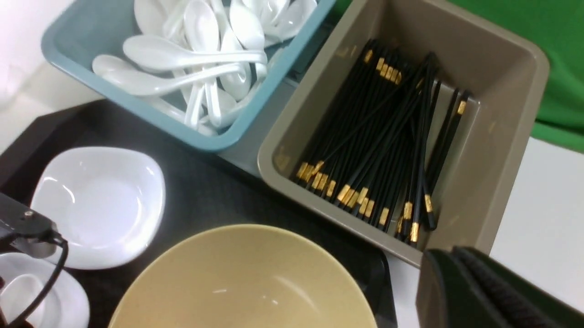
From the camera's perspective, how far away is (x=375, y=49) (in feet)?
1.734

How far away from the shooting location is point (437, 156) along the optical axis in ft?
1.590

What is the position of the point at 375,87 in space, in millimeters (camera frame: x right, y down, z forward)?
(91, -103, 507)

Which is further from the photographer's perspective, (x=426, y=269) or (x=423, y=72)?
(x=423, y=72)

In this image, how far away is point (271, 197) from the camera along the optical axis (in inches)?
17.89

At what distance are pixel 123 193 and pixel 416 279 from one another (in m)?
0.323

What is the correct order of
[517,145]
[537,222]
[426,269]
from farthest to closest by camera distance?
[537,222] > [517,145] > [426,269]

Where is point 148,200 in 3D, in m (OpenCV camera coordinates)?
(-0.158, 0.030, 0.430)

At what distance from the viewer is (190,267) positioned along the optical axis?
362mm

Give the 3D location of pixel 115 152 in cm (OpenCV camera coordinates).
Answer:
(-19.4, -2.0, 43.4)

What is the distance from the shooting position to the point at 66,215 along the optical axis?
0.421m

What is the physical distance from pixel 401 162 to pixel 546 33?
198 millimetres

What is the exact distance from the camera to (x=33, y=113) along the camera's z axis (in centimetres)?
47.7

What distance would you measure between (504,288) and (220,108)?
1.328 ft

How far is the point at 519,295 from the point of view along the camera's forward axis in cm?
8.5

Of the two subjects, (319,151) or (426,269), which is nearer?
(426,269)

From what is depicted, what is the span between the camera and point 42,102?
483mm

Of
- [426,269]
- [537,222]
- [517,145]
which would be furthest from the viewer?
[537,222]

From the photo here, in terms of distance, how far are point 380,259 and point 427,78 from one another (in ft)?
0.747

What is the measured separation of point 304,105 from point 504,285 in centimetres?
33.7

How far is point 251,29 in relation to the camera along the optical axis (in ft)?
1.568

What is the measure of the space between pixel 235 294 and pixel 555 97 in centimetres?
42.8

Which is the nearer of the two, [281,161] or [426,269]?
[426,269]
